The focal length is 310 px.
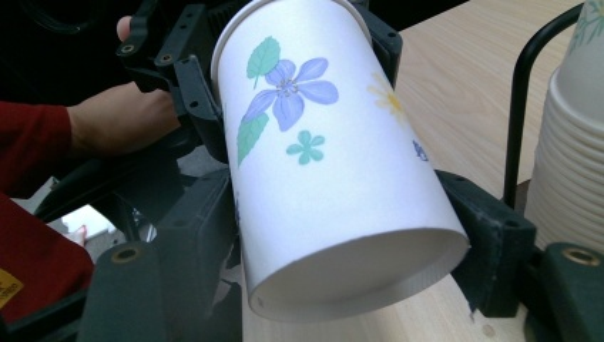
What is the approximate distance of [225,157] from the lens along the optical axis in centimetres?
11.2

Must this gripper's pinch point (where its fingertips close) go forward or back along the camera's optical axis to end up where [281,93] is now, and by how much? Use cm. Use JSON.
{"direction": "back", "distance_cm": 4.1}

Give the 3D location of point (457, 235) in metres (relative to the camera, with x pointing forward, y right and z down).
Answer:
(0.061, 0.031, 0.013)

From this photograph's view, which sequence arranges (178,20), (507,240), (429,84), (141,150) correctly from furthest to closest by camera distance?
(141,150), (429,84), (178,20), (507,240)

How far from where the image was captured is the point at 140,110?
14.38 inches

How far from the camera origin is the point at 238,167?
2.82 inches

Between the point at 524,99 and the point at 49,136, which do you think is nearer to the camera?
the point at 524,99

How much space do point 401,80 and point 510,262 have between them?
13.62 inches

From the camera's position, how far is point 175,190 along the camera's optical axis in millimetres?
461

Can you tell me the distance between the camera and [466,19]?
0.420 meters

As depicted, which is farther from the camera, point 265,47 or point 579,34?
point 579,34

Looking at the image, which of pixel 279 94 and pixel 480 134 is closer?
pixel 279 94

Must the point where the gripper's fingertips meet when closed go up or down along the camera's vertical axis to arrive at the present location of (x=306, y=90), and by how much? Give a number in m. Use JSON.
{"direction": "up", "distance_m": 0.025}

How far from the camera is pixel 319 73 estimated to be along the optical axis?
7.2cm

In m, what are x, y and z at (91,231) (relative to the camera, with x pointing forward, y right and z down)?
(1.480, -1.009, 0.294)

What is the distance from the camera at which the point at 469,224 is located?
70 millimetres

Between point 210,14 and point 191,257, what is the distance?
0.125m

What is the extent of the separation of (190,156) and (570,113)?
1.742m

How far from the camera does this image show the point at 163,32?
0.139 metres

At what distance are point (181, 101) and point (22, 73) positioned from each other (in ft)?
3.283

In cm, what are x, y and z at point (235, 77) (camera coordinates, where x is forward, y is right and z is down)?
(8.1, -1.7, -2.4)

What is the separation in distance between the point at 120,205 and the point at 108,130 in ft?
3.292

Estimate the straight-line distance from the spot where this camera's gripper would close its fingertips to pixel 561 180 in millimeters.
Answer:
106

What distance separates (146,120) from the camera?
0.370 meters

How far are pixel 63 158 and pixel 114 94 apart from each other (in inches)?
4.25

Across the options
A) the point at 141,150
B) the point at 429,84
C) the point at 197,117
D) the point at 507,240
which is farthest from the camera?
the point at 141,150

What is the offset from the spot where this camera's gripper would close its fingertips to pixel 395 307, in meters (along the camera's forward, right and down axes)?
(0.083, 0.051, 0.080)
